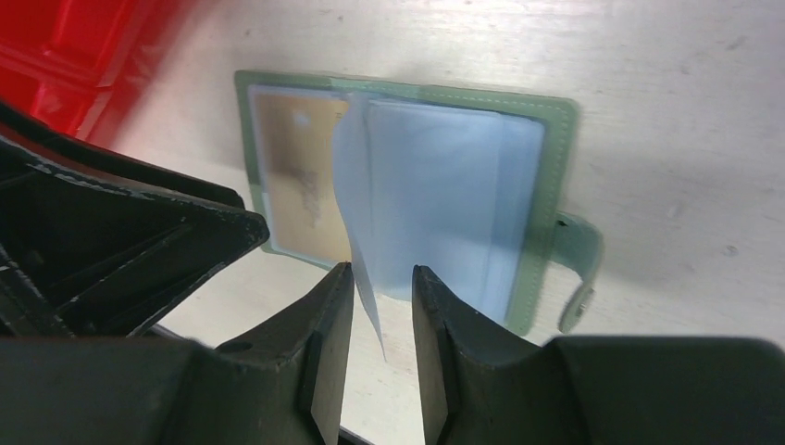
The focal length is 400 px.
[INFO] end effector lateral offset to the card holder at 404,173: Right 0.4 in
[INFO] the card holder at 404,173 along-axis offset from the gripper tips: 1.8 in
